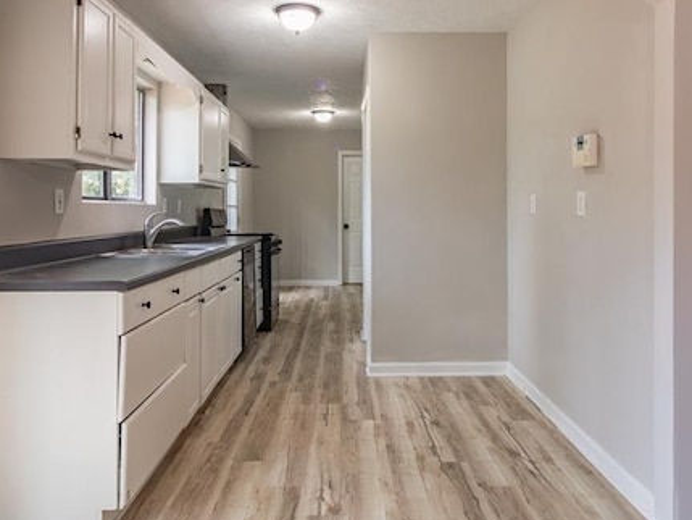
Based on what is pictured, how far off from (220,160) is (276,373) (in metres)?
1.90

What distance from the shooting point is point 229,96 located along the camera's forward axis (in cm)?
602

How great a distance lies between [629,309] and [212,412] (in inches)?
84.3

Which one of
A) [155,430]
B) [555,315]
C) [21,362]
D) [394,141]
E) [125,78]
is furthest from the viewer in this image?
[394,141]

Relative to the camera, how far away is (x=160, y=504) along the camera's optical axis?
214cm

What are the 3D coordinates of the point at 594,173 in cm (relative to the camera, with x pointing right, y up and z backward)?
(108, 38, -256)

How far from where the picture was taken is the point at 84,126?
7.11ft

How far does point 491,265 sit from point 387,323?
2.64 ft

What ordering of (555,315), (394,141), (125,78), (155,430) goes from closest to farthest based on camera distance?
(155,430)
(125,78)
(555,315)
(394,141)

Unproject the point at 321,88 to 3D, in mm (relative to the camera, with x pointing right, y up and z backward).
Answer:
(-248, 1724, -5635)

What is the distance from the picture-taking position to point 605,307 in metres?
2.51

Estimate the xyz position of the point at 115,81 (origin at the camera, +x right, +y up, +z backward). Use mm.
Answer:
(-1035, 799, -2458)

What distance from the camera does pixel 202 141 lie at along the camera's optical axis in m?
4.11

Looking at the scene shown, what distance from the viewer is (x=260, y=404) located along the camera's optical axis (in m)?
3.32

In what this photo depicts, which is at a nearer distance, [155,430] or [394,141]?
[155,430]

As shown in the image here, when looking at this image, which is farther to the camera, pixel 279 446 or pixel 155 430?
pixel 279 446

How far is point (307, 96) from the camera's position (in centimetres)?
604

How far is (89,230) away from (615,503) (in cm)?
272

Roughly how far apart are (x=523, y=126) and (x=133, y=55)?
230cm

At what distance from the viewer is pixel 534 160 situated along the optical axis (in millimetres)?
3337

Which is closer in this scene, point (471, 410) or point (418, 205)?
point (471, 410)

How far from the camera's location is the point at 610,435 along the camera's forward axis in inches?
97.4

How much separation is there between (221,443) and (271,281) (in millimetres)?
3016
